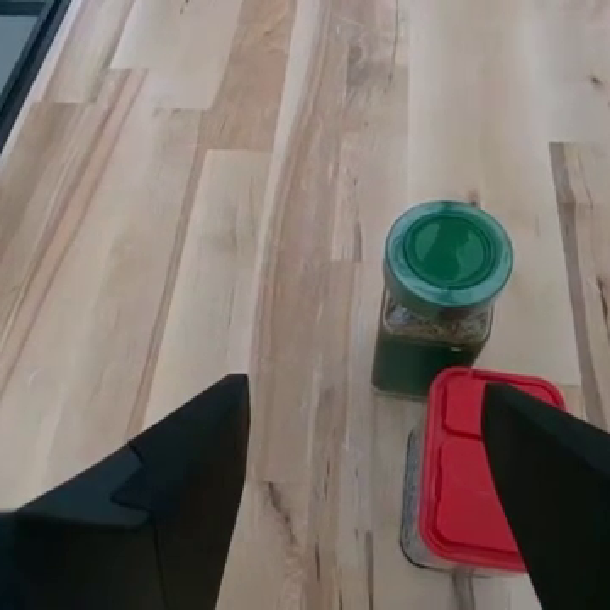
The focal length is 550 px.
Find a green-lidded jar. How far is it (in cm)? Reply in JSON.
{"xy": [448, 255], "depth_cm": 19.5}
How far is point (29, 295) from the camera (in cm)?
31.7
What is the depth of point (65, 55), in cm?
41.3
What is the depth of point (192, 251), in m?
0.33
